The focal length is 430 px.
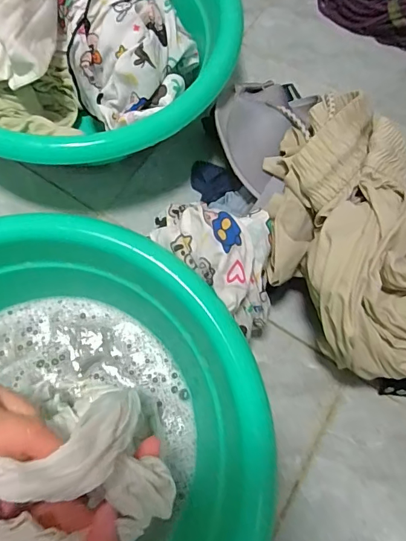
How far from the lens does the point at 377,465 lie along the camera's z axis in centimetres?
42.3

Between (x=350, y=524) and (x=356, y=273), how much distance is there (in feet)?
0.770

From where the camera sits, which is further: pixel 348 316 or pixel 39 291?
pixel 39 291

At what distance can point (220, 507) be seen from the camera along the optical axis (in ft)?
1.094

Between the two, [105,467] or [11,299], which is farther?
[11,299]

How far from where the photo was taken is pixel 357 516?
0.412m

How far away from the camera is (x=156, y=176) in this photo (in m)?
0.486

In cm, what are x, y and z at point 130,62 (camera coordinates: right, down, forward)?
(-6.9, -20.0, 39.7)

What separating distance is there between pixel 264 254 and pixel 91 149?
176mm

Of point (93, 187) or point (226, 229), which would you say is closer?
point (226, 229)

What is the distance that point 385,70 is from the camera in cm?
56.6

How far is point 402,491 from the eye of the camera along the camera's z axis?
42.1 centimetres

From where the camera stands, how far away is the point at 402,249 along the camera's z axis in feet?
1.118

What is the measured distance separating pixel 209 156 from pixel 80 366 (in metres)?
0.262

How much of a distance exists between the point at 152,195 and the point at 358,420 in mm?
306

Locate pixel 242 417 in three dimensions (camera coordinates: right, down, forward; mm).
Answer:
(29, 109, 342)

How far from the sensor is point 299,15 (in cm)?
58.4

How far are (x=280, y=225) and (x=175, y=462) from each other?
222mm

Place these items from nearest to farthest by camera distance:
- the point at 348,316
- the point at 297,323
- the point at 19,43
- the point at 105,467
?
the point at 105,467 < the point at 348,316 < the point at 19,43 < the point at 297,323

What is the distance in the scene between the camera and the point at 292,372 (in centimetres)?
43.7

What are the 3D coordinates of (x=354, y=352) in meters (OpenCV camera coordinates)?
(0.117, 0.062, 0.351)

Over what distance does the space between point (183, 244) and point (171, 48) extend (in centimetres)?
21.2

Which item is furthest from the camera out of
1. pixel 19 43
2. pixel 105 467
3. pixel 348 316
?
pixel 19 43
